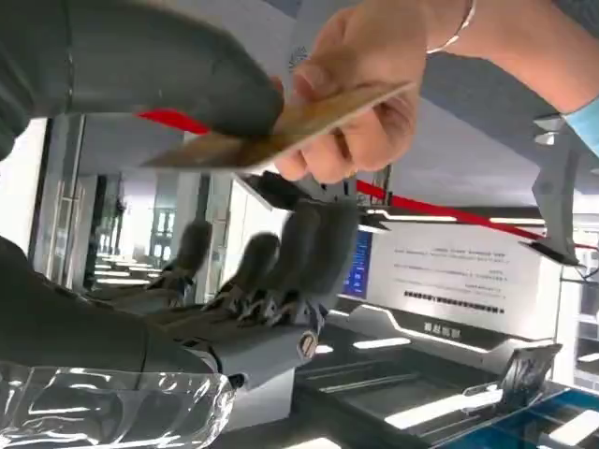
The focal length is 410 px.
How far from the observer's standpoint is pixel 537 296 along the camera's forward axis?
6224 mm

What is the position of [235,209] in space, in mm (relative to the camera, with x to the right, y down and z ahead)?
(-541, -128, 3365)

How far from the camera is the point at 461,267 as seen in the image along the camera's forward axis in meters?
7.123

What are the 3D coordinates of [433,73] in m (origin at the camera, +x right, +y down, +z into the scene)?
(0.795, -0.900, 2.459)

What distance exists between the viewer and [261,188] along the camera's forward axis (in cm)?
119.4

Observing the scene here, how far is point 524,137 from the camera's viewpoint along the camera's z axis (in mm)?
3378

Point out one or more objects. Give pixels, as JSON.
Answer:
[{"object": "tan card", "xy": [281, 133]}]

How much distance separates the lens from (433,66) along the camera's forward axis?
2.375m

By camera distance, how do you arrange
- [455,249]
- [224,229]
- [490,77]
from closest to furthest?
[490,77] < [224,229] < [455,249]

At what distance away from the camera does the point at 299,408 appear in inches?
165.23

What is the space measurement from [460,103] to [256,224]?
181.6 cm

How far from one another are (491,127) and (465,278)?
14.427ft

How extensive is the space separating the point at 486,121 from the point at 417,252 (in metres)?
4.909

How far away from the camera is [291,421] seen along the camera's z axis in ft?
12.947

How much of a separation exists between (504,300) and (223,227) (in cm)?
515.3

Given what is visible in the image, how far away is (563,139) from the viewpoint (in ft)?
9.901

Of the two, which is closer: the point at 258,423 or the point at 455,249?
the point at 258,423
